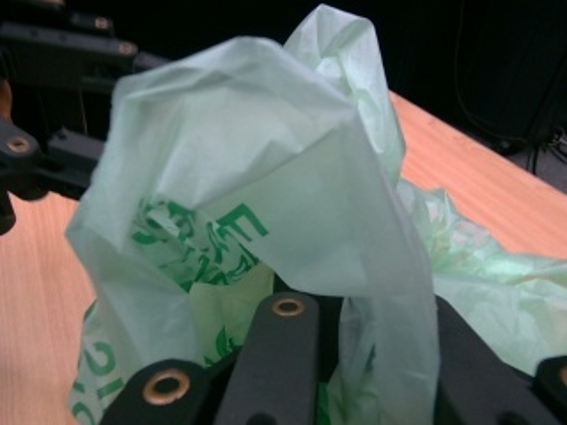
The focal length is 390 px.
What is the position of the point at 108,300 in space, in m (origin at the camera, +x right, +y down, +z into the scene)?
(-0.037, 0.019, 0.082)

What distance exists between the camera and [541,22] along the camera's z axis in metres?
1.192

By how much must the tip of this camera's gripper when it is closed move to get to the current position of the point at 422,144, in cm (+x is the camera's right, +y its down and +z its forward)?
(16.7, -9.4, 37.9)

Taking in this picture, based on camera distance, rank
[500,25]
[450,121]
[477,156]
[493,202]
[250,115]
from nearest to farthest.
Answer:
1. [250,115]
2. [493,202]
3. [477,156]
4. [500,25]
5. [450,121]

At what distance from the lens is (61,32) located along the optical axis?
0.521ft

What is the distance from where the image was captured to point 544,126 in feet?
4.678

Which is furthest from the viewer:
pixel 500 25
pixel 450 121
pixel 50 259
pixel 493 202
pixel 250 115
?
pixel 450 121

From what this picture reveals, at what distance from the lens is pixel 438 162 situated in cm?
46.3

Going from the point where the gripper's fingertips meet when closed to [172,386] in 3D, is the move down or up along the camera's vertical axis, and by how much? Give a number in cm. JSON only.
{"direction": "down", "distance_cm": 2.0}

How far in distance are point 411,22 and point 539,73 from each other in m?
0.472

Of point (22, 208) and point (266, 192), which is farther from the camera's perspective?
point (22, 208)

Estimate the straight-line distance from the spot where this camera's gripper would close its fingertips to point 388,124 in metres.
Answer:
0.038

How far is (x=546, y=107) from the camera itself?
134.7 cm

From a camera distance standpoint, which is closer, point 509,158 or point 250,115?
point 250,115

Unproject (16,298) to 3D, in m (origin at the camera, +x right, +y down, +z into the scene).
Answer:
(-0.223, 0.072, 0.328)

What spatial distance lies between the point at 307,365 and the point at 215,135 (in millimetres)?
42

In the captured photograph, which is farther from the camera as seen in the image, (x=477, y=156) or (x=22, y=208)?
(x=477, y=156)

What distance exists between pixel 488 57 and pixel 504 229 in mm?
1212

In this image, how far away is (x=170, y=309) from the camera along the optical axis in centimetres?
8.8

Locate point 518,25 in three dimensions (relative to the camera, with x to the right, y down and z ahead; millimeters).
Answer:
(771, -614, 1230)

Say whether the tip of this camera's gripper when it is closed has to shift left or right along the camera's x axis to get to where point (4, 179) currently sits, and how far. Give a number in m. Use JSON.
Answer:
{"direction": "left", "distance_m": 0.095}

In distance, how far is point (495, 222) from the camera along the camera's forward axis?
1.271 ft

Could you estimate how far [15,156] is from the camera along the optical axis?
112mm

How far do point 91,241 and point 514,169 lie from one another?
495mm

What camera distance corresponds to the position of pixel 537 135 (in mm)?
1443

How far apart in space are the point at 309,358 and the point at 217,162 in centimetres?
3.8

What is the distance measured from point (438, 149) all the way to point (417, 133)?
0.136 feet
